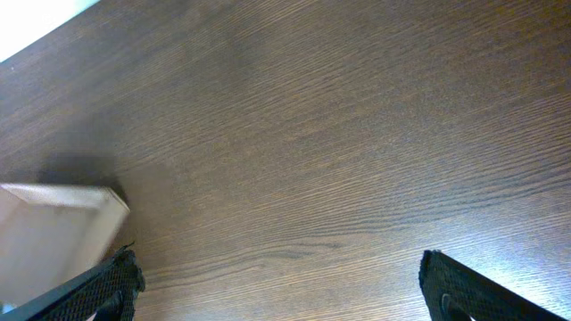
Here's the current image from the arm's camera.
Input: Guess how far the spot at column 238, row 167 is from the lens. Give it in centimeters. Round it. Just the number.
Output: 36
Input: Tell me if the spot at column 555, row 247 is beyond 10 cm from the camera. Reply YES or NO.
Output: YES
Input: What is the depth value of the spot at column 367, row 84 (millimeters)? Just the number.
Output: 325
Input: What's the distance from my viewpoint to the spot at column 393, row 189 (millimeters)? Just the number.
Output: 318
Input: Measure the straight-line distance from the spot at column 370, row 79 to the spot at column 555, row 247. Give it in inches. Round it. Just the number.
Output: 10
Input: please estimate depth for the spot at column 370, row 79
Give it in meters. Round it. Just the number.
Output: 0.32
